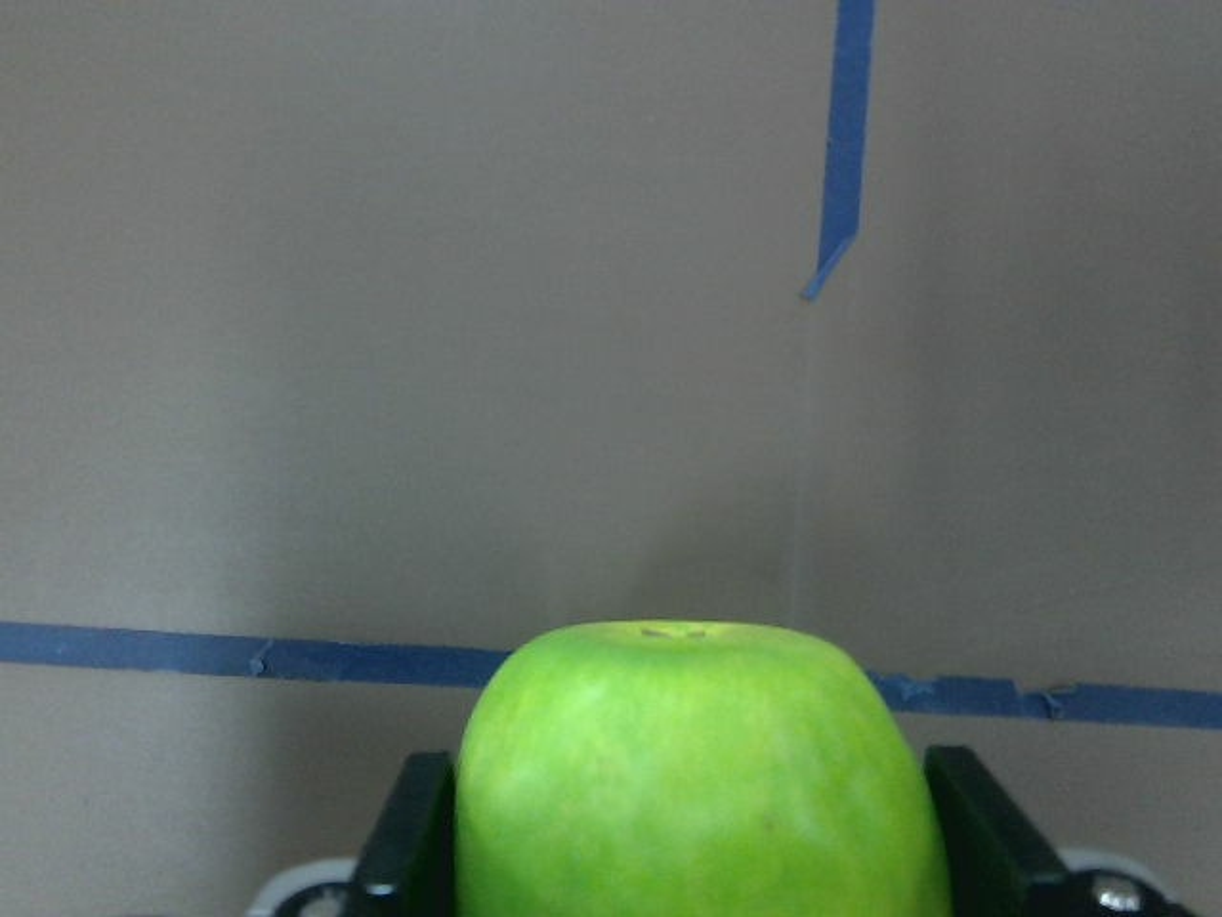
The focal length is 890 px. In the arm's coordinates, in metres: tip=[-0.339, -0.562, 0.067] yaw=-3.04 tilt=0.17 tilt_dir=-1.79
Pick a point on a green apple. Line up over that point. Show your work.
Green apple: at (659, 768)
Where the gripper would land: (684, 779)
Gap right in the image ≈ -0.005 m
Gap up in the image ≈ 0.003 m
Image right, in the arm's axes = (cos(yaw), sin(yaw)) = (cos(-3.04), sin(-3.04)) = (-0.995, -0.101)
Image up, in the arm's axes = (-sin(yaw), cos(yaw)) = (0.101, -0.995)
Move = gap right × image right + gap up × image up = -0.005 × (-0.995, -0.101) + 0.003 × (0.101, -0.995) = (0.005, -0.002) m
New position = tip + move = (-0.339, -0.562) + (0.005, -0.002) = (-0.334, -0.564) m
Distance to move = √(0.005² + (-0.002)²) = 0.005 m
Already lined up (within 0.02 m)? 0.005 < 0.02, so yes
